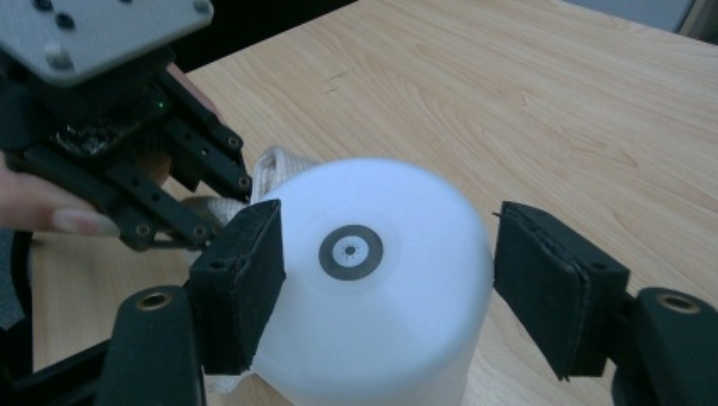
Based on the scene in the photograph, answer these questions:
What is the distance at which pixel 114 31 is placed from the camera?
119 millimetres

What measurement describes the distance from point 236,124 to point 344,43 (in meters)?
0.172

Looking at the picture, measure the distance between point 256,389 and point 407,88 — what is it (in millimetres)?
291

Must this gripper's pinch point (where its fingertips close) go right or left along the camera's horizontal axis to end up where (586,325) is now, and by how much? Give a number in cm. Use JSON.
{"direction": "right", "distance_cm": 3.4}

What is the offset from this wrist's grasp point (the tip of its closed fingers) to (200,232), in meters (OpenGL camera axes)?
(-0.078, -0.004, -0.049)

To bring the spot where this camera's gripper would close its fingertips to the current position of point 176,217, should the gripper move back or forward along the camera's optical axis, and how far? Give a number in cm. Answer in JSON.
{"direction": "forward", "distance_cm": 4.4}

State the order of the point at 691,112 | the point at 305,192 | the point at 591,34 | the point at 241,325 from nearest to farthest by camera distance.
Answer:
the point at 241,325, the point at 305,192, the point at 691,112, the point at 591,34

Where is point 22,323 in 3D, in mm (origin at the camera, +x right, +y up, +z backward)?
(-291, -105, -318)

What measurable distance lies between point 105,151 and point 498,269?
15.2cm

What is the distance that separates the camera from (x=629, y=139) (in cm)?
28.0

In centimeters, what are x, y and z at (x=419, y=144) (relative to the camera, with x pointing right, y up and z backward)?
(5.2, 5.0, -31.0)

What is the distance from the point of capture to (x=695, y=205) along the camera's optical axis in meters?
0.235

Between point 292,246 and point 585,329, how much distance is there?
80 millimetres

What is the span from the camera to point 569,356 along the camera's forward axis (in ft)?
0.232

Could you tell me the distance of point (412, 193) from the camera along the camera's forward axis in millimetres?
121

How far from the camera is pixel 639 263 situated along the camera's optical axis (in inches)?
8.51

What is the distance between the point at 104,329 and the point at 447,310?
246 mm

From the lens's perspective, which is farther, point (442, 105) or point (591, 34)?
point (591, 34)

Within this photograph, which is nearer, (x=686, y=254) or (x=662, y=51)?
(x=686, y=254)

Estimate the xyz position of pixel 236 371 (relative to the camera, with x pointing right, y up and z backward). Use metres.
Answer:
(-0.023, -0.031, -0.068)

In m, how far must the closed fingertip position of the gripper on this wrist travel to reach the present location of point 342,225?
0.015

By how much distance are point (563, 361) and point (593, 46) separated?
0.400 meters

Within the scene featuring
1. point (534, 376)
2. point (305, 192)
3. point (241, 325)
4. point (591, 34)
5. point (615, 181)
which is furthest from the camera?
point (591, 34)

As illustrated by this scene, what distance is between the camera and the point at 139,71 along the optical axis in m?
0.142

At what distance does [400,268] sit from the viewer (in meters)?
0.105

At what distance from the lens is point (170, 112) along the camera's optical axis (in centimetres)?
17.1

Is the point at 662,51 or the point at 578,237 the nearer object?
the point at 578,237
